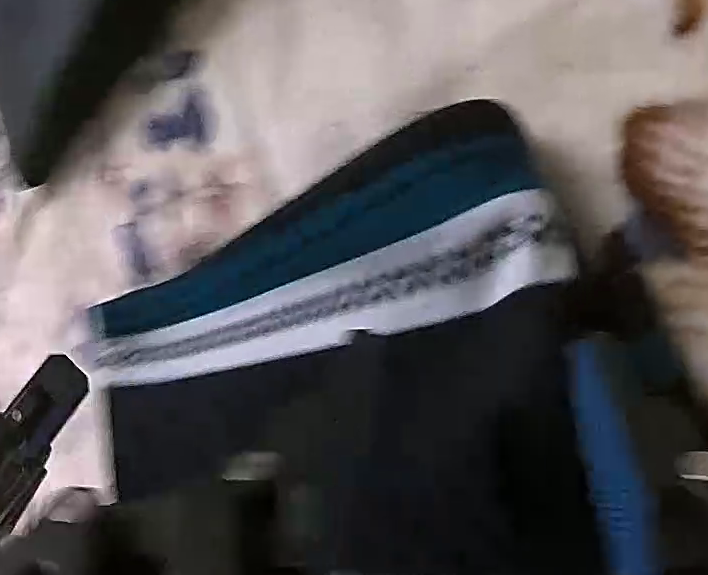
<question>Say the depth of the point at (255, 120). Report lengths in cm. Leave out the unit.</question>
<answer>27.5</answer>
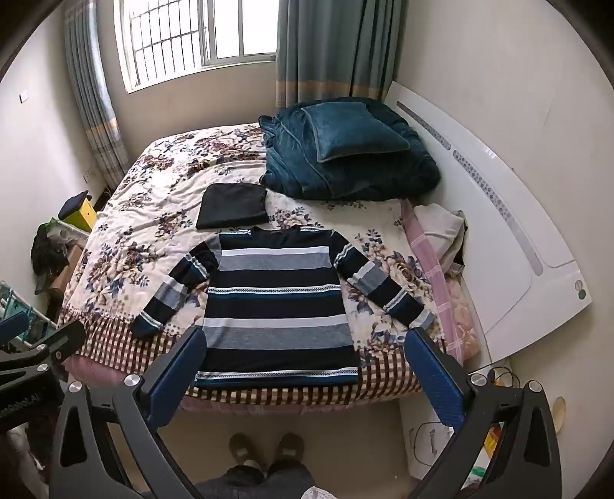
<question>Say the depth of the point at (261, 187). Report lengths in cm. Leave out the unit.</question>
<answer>102.0</answer>
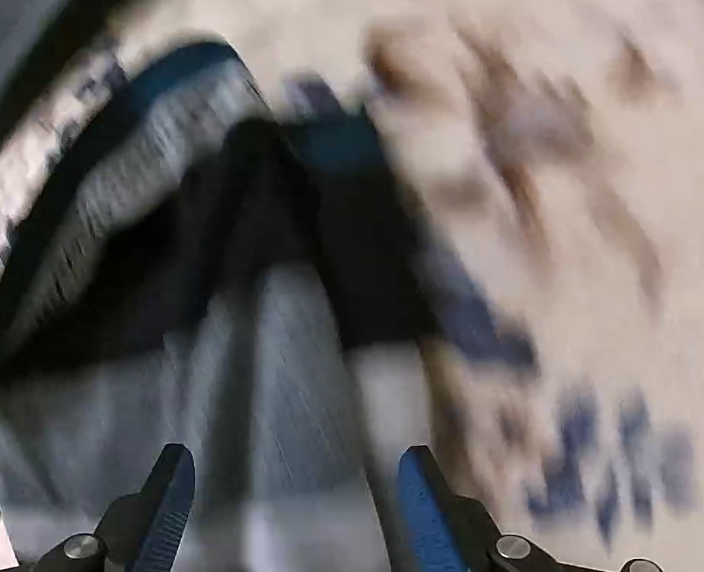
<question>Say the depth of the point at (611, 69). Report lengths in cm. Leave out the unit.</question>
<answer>16.0</answer>
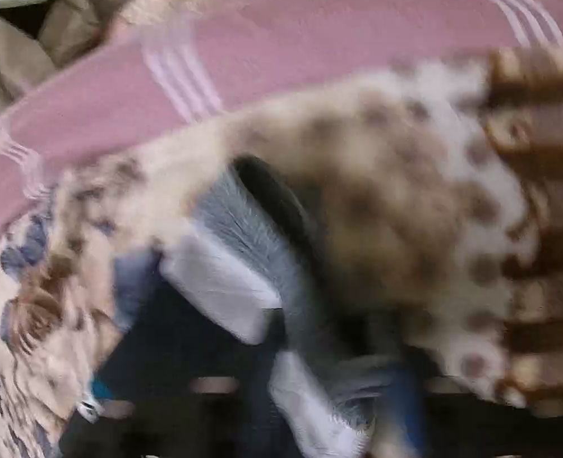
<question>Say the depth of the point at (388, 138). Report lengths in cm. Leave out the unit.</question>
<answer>13.7</answer>
